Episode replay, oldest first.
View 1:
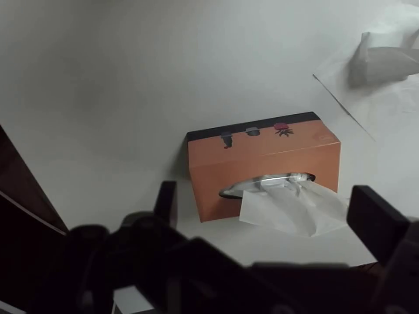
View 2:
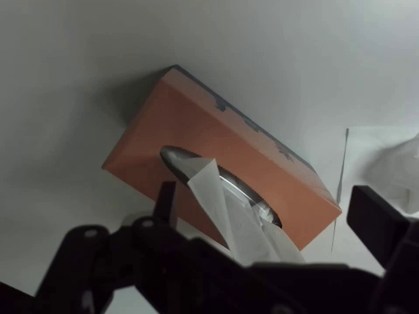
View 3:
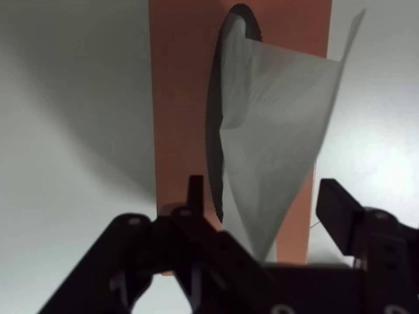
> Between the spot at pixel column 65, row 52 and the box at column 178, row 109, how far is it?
0.183 m.
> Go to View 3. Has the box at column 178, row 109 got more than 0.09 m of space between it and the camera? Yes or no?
Yes.
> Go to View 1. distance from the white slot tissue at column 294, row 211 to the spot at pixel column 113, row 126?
0.343 m.
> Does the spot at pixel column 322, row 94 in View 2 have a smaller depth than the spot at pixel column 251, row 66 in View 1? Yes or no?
Yes.
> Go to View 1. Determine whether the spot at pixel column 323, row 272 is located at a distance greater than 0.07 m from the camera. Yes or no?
Yes.
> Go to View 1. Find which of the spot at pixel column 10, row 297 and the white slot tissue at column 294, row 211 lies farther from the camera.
The spot at pixel column 10, row 297.
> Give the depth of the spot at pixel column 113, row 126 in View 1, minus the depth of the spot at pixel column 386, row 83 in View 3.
0.242 m.
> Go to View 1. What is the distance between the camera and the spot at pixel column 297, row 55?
0.537 m.
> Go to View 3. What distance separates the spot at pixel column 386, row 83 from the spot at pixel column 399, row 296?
0.309 m.
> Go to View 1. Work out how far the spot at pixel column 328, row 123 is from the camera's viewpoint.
0.609 m.
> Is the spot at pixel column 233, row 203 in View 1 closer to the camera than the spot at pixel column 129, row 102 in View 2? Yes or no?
No.
